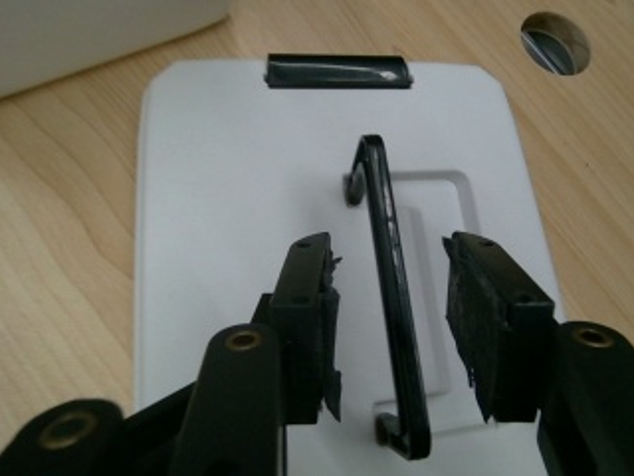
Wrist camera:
Query: In the real world, how long is the black latch located at (337, 70) (centimetres)? No need to be exact.
Result: About 7 cm.
